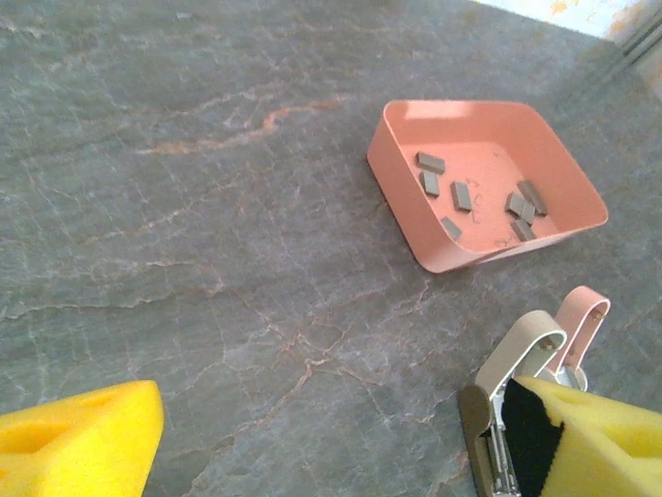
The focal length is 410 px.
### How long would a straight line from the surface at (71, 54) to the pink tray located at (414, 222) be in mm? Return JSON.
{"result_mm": 258}

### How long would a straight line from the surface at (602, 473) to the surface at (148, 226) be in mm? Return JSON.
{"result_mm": 228}

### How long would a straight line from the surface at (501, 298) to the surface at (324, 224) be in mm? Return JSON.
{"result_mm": 144}

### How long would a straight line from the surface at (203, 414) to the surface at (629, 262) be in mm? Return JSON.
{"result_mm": 402}

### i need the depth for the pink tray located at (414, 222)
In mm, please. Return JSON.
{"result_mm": 279}

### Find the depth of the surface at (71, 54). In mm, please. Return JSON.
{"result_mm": 272}

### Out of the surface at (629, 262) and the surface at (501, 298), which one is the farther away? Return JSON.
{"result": "surface at (629, 262)"}

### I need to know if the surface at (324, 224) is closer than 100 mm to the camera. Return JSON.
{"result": false}

